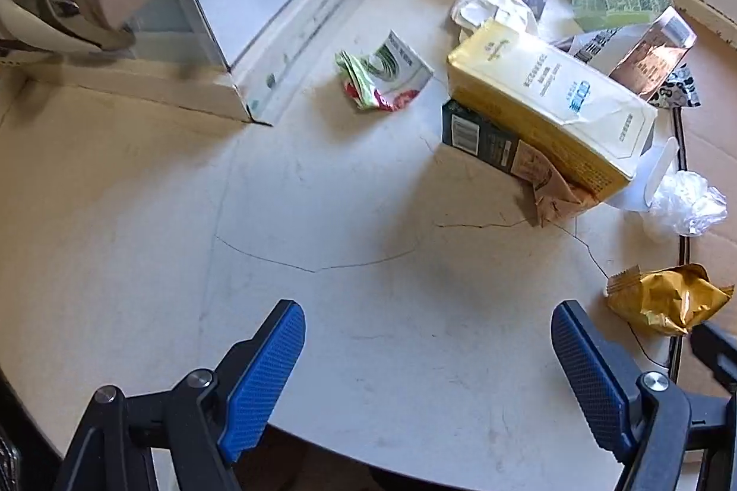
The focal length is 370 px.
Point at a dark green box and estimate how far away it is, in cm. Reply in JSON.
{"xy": [480, 137], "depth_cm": 22.1}
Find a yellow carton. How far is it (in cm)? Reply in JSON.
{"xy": [551, 104], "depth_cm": 17.4}
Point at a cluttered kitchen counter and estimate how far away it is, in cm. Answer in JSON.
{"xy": [129, 223], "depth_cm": 21.2}
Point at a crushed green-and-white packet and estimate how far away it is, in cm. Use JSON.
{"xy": [382, 72], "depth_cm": 26.8}
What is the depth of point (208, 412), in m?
0.064
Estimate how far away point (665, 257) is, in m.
0.228
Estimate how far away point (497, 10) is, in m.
0.258
